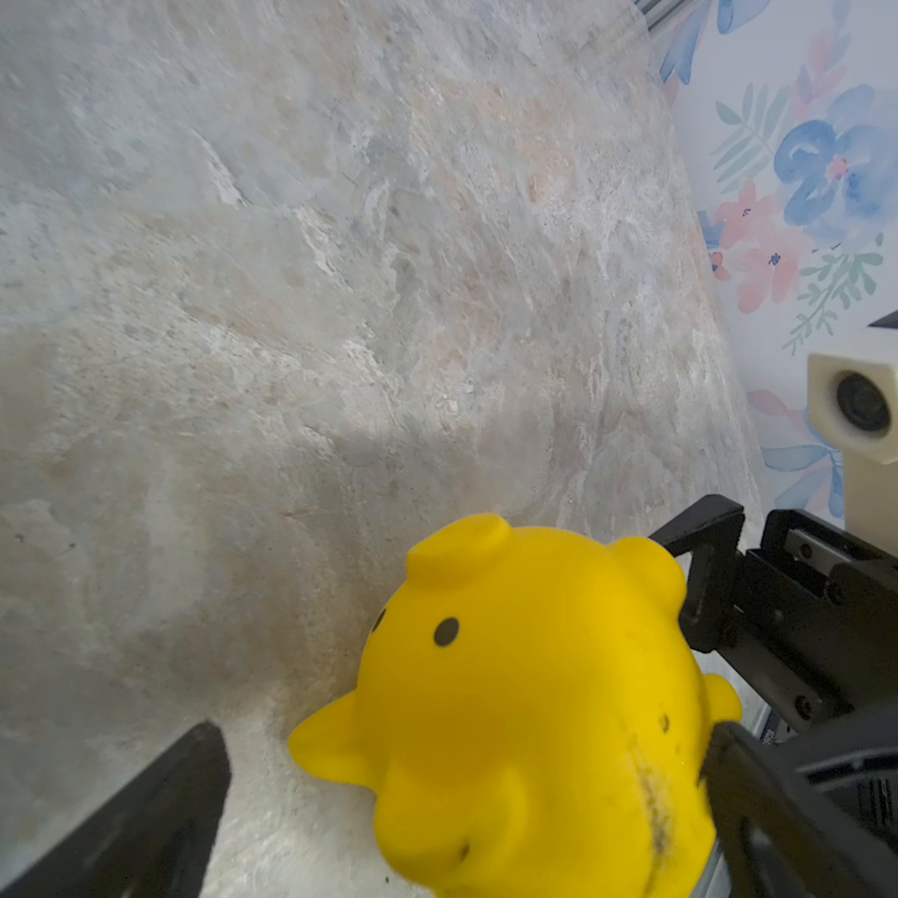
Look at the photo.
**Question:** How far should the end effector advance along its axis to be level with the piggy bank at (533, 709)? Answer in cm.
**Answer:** I'd say 1.2 centimeters.

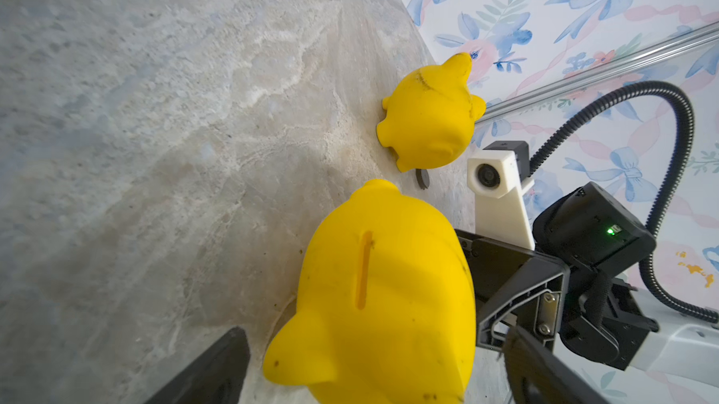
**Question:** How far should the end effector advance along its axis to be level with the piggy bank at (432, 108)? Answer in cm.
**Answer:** I'd say 21.1 centimeters.

